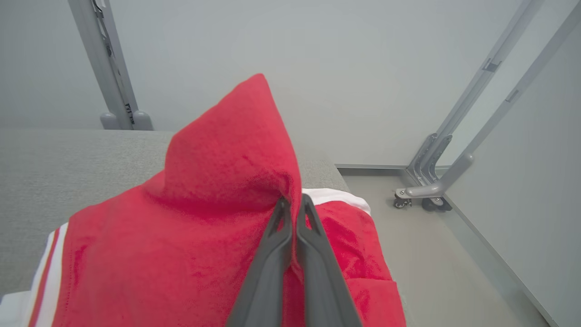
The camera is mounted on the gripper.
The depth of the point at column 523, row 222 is 20in.
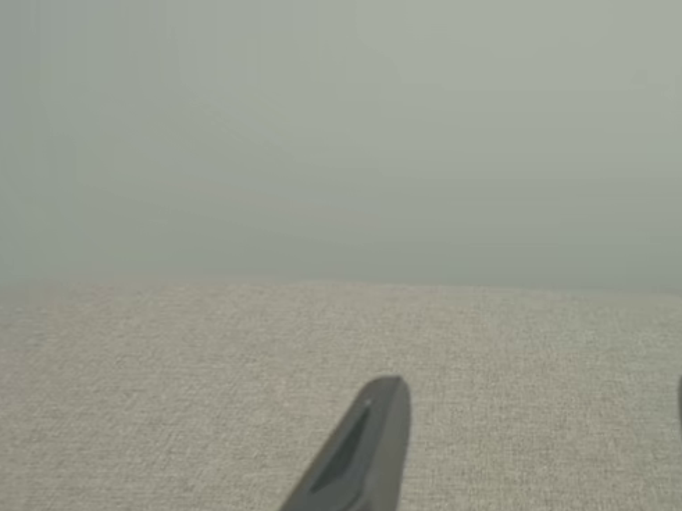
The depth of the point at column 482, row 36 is 24in.
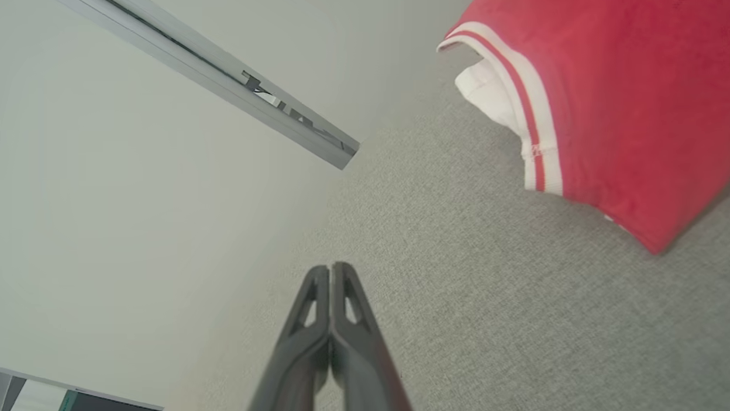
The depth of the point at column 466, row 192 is 10in.
